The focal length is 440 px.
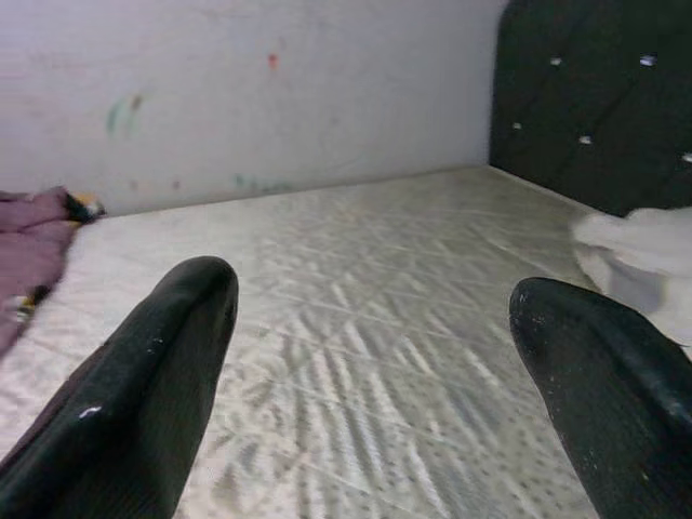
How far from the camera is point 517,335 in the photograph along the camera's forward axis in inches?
3.94

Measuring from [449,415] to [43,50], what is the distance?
1240 millimetres

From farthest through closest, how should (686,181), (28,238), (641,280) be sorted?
1. (28,238)
2. (686,181)
3. (641,280)

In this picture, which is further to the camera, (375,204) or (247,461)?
(375,204)

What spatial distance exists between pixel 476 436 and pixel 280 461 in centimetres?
22.6

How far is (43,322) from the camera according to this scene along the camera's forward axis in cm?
78.1

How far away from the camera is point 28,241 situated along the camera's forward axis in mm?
1009

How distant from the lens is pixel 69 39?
1070mm

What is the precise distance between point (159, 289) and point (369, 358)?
1.892 feet

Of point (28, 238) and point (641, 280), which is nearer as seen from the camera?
point (641, 280)

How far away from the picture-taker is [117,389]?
59 millimetres

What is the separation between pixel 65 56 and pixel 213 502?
1139 millimetres

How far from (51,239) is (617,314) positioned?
1.208 m

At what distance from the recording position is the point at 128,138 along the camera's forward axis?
119.7 centimetres

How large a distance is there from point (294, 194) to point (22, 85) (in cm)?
73.1

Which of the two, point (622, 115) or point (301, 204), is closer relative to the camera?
point (622, 115)

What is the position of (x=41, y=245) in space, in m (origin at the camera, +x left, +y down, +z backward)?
(0.694, -0.040, -0.990)

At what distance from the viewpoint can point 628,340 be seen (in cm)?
6.7

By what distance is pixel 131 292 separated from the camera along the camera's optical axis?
0.855m

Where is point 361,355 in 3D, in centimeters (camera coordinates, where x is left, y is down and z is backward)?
(-2.2, 13.6, -64.5)

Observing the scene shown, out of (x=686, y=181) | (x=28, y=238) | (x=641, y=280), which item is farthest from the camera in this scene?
(x=28, y=238)

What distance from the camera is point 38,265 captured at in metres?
0.912

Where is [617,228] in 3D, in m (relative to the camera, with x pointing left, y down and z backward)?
(-0.456, -0.058, -0.729)
